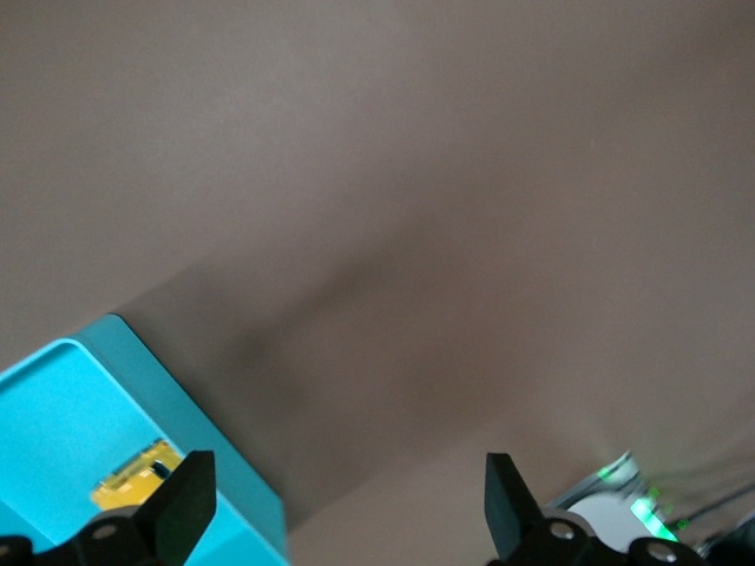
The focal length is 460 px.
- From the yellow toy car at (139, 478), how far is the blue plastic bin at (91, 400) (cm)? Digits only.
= 9.6
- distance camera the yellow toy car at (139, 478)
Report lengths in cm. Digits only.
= 46.9
